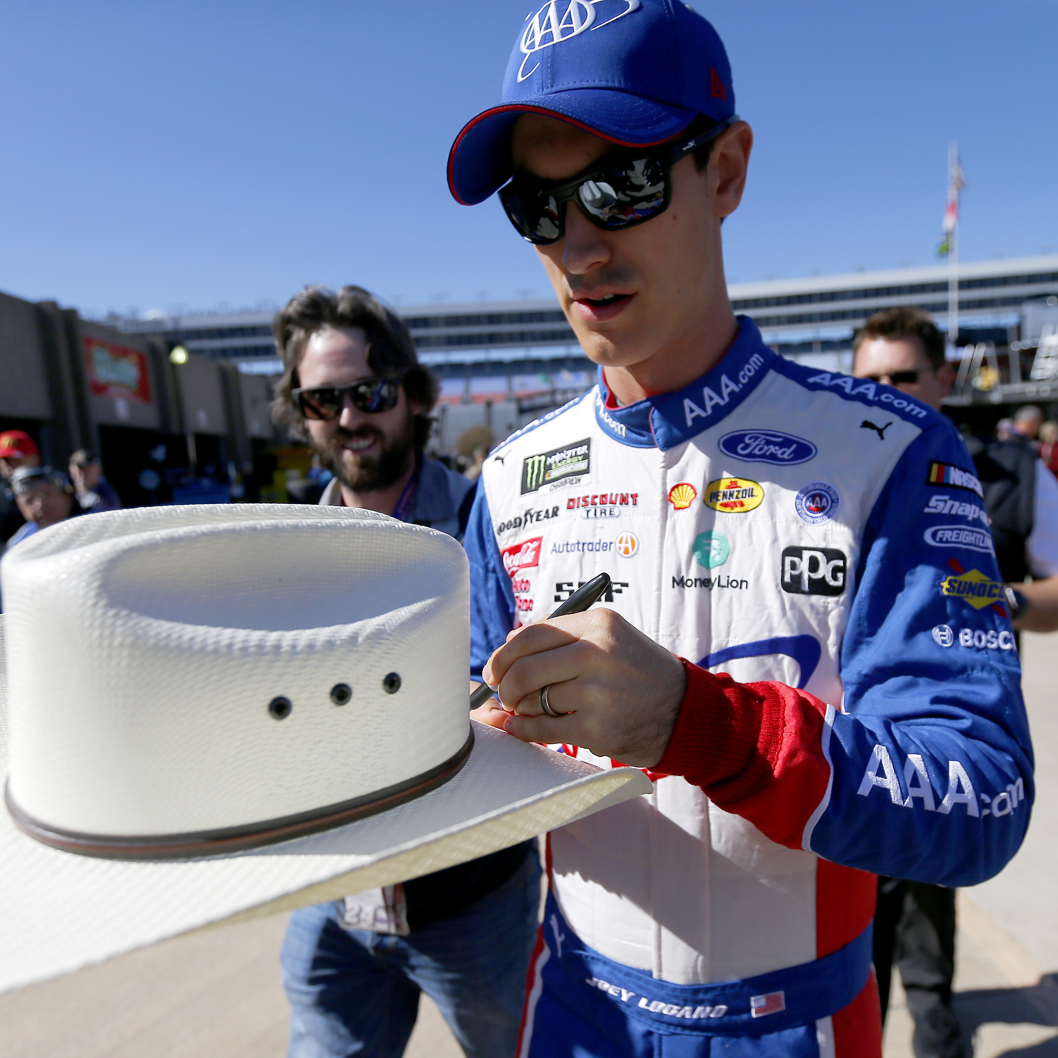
Taking the brown hatband at column 241, row 835 as the reference, the man's sunglasses at column 599, row 191 is farther away by sixteen centimetres.
The depth at the point at column 669, row 131 is forty-nine centimetres.
The vector from the point at column 943, row 641 to the brown hatband at column 241, row 835 has a length of thirty-five centimetres.
Out of the point at column 688, row 405 and the point at column 277, row 845, the one further from the camera is the point at column 688, row 405.
The point at column 943, row 641 appears at a camera distance of forty-six centimetres.
Going straight from the man's sunglasses at column 599, row 191 to the point at column 688, row 405 covers fourteen centimetres.
